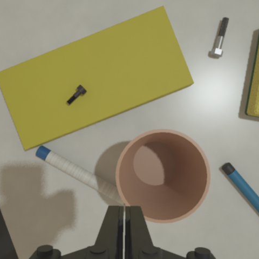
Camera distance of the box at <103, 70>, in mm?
329 mm.
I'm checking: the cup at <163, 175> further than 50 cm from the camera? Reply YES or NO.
NO.
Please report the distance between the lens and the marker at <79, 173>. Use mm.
341 mm.
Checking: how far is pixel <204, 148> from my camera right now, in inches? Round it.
14 in.
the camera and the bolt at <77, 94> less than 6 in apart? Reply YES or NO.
NO.
